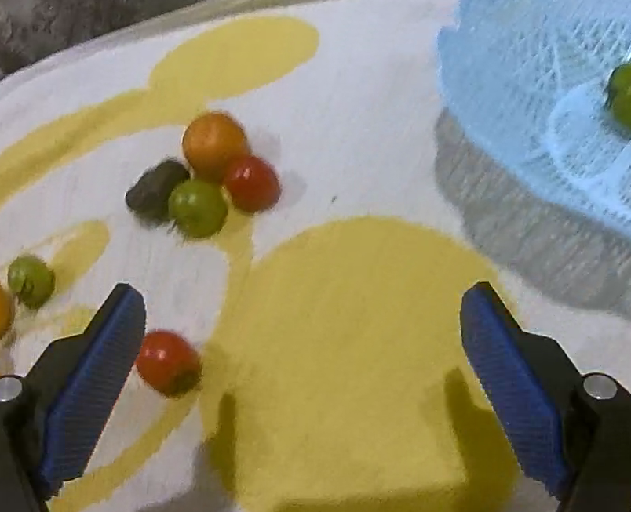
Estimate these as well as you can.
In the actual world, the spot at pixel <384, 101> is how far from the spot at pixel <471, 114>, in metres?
about 0.097 metres
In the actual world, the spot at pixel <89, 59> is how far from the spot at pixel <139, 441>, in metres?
about 0.401 metres
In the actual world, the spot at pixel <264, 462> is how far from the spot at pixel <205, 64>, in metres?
about 0.307 metres
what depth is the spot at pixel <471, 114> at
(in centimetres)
about 18.4 centimetres
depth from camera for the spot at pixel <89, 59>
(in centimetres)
about 42.8 centimetres
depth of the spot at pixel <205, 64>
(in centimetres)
about 35.9 centimetres
